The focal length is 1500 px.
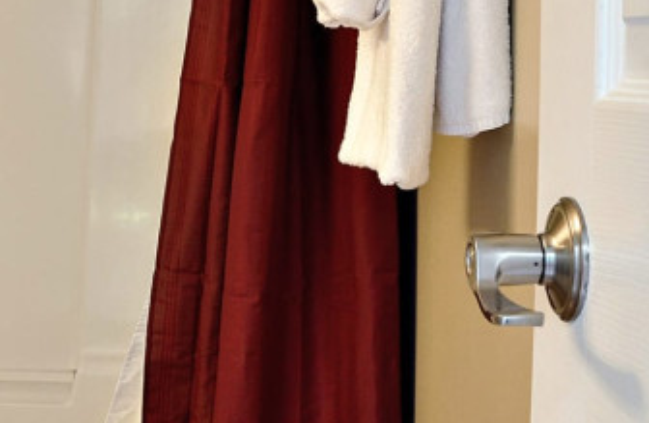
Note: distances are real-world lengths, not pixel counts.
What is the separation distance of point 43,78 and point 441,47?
1.71 meters

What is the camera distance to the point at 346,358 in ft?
7.62

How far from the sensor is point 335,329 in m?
2.32

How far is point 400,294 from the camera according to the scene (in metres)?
2.38

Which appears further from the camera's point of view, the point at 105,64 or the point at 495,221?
the point at 105,64

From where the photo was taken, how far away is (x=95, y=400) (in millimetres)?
3214

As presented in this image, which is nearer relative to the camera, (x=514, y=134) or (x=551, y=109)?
(x=551, y=109)

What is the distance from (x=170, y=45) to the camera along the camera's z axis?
323cm

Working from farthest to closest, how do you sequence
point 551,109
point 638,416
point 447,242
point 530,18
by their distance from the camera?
point 447,242 > point 530,18 > point 551,109 > point 638,416

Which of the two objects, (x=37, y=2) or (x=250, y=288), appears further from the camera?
(x=37, y=2)

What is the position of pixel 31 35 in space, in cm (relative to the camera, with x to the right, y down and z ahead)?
(-65, -39, 330)

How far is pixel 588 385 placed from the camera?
2.84 ft

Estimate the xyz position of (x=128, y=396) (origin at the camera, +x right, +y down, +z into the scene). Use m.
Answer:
(-0.35, 0.33, 2.64)

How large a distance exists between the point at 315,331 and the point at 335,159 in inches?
10.6

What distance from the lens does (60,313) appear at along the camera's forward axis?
3.31m

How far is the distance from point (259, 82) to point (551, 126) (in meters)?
1.34

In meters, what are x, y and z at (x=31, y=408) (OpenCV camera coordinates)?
(-0.64, 0.43, 3.24)

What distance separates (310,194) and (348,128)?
1.42 feet

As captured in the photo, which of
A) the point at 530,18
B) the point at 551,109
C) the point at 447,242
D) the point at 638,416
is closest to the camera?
the point at 638,416

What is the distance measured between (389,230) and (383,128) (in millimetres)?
497

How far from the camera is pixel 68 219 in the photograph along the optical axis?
332cm

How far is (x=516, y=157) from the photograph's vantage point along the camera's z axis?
69.4 inches

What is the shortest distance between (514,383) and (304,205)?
2.18 feet
